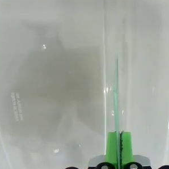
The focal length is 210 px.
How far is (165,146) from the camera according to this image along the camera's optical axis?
0.257 metres

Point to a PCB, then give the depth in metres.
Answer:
[116,107], 0.215 metres

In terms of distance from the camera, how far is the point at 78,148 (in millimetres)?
226

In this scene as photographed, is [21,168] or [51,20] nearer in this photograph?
[51,20]

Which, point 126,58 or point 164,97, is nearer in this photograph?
point 126,58

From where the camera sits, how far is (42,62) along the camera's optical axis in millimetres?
192

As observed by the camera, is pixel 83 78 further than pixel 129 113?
No

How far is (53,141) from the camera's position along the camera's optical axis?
21.7 cm

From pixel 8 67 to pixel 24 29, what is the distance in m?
0.038

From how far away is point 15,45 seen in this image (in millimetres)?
182

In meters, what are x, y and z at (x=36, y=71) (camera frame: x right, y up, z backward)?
(-0.047, 0.012, -0.193)

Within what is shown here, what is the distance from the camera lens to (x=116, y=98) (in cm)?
21.2

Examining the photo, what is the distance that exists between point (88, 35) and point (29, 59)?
0.199 ft

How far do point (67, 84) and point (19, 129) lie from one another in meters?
0.069

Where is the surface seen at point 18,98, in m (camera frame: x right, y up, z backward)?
(-0.066, -0.014, -0.196)

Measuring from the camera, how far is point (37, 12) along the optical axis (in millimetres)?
178

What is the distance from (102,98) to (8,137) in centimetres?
10.9

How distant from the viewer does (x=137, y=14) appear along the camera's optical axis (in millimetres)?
198
